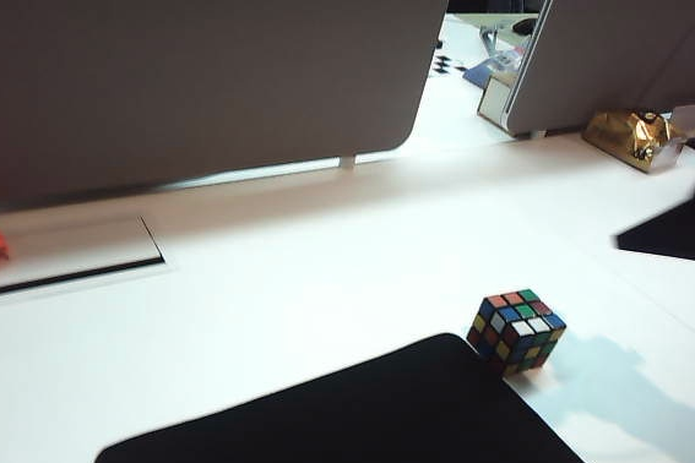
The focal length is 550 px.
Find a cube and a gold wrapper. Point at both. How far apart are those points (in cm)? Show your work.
Cube: at (515, 331), depth: about 51.3 cm
Gold wrapper: at (628, 129), depth: about 97.5 cm
Difference across the image: about 48.6 cm
Depth difference = 97.5 - 51.3 = 46.2 cm
Straight-line distance = sqrt(difference across the image^2 + depth difference^2) = sqrt(48.6^2 + 46.2^2) = 67.1 cm
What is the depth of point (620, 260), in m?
0.739
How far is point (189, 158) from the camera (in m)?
0.681
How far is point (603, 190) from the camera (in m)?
0.893
